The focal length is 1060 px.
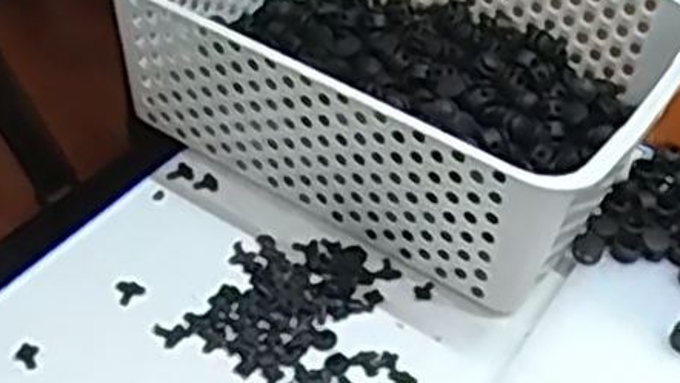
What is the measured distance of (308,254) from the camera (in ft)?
1.94

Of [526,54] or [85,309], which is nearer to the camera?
[85,309]

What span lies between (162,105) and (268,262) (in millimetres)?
122

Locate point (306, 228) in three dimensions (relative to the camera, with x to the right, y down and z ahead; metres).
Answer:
(-0.018, 0.021, 0.603)

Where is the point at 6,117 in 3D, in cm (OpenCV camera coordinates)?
(-22.4, -5.0, 72.7)

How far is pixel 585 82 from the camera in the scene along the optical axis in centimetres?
65.0

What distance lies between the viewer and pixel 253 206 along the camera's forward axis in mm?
617

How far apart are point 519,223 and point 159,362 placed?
0.629ft

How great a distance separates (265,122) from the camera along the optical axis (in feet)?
1.93

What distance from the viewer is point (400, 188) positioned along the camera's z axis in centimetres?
55.0

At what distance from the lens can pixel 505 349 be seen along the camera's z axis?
0.55m

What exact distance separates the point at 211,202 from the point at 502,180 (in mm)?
196

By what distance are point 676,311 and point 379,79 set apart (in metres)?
0.22

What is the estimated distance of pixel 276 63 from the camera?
54.9 cm

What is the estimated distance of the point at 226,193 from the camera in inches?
24.73

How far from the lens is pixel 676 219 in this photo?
0.61m

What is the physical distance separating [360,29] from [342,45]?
21 millimetres

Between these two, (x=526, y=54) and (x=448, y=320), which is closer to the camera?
(x=448, y=320)

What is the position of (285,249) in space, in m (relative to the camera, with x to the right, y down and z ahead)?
(-0.030, 0.032, 0.596)

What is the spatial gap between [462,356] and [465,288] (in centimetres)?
3.8

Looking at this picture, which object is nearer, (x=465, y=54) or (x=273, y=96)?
(x=273, y=96)
